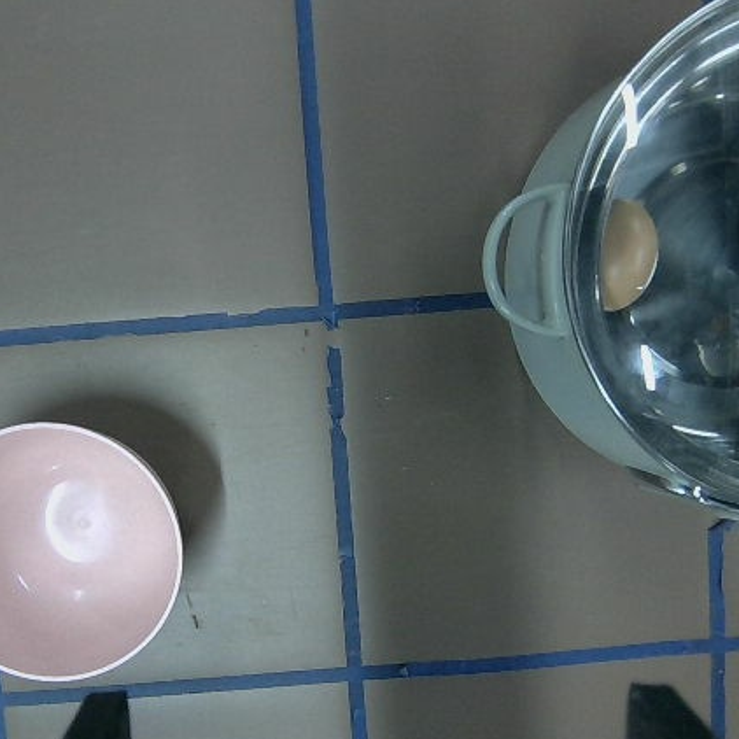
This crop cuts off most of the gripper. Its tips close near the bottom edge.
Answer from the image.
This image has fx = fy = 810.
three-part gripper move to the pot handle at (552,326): 4.0 inches right, 2.9 inches up, 9.4 inches forward
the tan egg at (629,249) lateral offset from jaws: 6.1 inches right
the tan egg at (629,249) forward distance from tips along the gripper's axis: 11.3 inches
